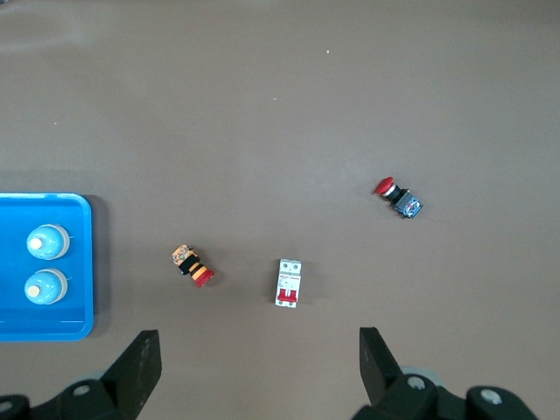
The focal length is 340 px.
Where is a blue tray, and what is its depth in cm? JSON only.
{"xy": [65, 319], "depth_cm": 61.9}
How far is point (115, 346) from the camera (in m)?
0.623
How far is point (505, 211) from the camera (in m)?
0.610
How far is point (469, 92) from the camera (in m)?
0.605
